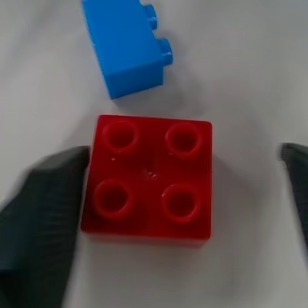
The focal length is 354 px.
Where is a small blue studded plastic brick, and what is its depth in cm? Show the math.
Pixel: (124, 42)
Edges: (94, 51), (154, 32)
Span in pixels = sqrt((154 - 94)^2 + (51 - 32)^2) = 63 px
Actual span: about 2.0 cm
Depth = focal length * actual span / span in pixels = 354 * 2.0 / 63 = 11.2 cm
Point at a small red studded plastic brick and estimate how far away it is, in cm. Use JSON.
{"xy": [149, 180], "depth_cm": 9.1}
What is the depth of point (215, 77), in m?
0.124
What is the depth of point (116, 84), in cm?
11.3
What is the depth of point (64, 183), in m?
0.081
